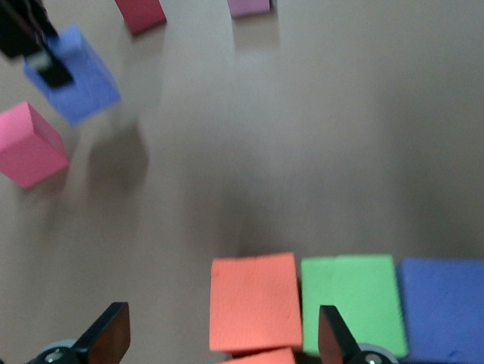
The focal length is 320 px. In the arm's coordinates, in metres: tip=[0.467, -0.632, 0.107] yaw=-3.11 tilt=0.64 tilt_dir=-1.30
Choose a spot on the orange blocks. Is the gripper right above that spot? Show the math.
Orange blocks: at (255, 301)
Where the gripper would land: (243, 334)
Error right in the picture ~ 0.009 m
Error up in the picture ~ 0.020 m
Picture right, in the arm's axes = (cos(yaw), sin(yaw)) = (cos(-3.11), sin(-3.11)) = (-1.000, -0.032)
Picture up, in the arm's axes = (-sin(yaw), cos(yaw)) = (0.032, -1.000)
Move = error right * picture right + error up * picture up = 0.009 * (-1.000, -0.032) + 0.020 * (0.032, -1.000) = (-0.008, -0.020) m
Target = tip + move = (0.467, -0.632) + (-0.008, -0.020) = (0.459, -0.652) m
Length of the move = sqrt((-0.008)**2 + (-0.020)**2) = 0.022 m
Lined up (within 0.02 m)? 0.022 >= 0.02, so no
